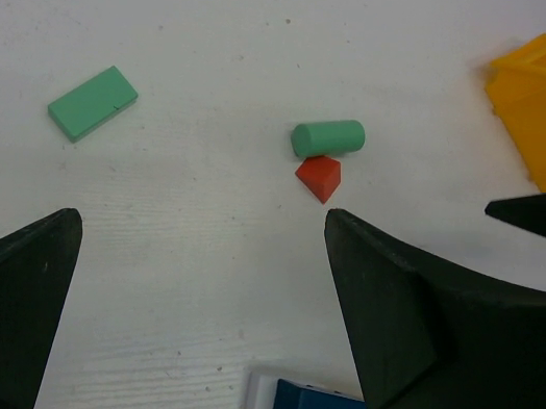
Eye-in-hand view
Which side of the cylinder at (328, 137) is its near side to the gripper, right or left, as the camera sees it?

left

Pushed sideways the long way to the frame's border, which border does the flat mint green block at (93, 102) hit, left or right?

right

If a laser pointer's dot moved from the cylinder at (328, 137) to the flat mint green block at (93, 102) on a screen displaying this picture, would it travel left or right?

left

